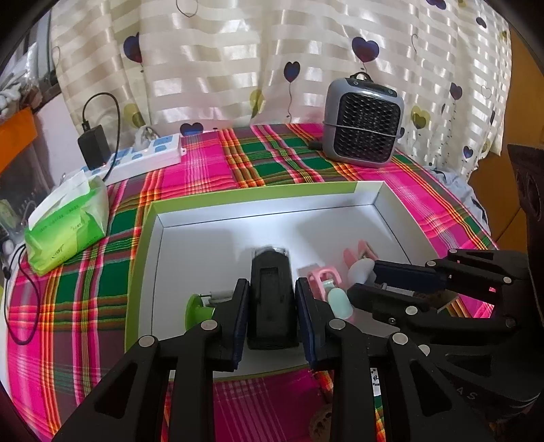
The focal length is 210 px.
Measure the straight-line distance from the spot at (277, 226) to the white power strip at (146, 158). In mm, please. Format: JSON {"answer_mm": 228}
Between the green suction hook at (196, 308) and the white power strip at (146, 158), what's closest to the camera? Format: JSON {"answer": "green suction hook"}
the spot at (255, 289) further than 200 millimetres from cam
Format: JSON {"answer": false}
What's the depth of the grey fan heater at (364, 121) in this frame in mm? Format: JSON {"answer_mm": 242}
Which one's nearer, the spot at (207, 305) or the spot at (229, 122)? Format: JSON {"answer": "spot at (207, 305)"}
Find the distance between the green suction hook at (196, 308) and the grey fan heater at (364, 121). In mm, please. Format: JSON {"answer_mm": 294}
